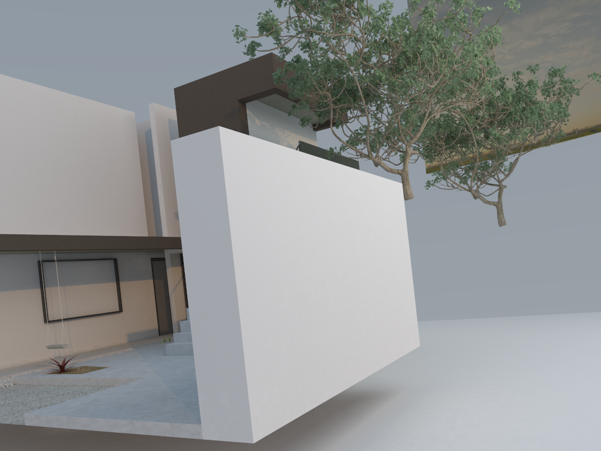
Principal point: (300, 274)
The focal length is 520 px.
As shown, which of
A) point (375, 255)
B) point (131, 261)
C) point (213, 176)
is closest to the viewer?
point (213, 176)

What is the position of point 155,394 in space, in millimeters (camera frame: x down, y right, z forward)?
(1267, -1529, 5455)

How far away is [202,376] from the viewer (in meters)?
4.04

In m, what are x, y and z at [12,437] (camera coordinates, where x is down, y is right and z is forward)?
(2.32, -4.11, 7.38)

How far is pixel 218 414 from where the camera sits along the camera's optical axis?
13.0 ft

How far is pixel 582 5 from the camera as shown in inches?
681

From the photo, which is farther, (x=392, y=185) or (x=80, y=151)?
(x=80, y=151)

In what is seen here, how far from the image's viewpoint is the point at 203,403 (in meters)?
4.04

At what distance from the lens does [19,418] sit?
5531 mm

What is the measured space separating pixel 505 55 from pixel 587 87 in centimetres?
334

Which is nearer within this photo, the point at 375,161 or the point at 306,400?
the point at 306,400

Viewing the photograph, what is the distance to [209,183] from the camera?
390cm

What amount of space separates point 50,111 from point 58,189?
1.72 metres

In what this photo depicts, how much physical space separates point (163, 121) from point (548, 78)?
986cm

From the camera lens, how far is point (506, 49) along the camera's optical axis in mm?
19255

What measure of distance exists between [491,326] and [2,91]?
12.3 m

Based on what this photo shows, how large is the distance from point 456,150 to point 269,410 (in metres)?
12.5

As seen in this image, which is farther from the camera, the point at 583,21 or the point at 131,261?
the point at 583,21

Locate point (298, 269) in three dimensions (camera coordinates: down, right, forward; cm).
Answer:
(-4, -2, 465)

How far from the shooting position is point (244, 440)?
3.87 m

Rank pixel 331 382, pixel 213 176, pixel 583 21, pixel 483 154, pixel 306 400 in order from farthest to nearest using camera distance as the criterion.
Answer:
pixel 483 154 > pixel 583 21 > pixel 331 382 > pixel 306 400 > pixel 213 176

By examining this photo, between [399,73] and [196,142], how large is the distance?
622 cm

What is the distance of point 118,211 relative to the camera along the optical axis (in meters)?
12.6
